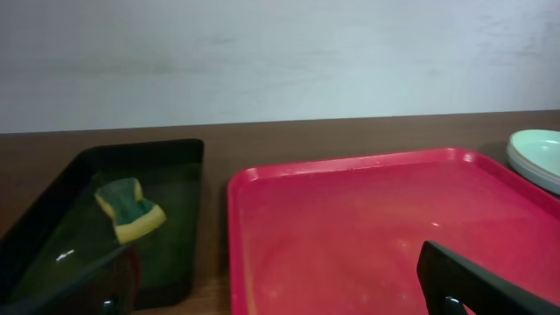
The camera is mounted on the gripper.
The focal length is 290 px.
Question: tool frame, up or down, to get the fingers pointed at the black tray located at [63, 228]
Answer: down

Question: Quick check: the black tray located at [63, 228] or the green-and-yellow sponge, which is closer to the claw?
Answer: the green-and-yellow sponge

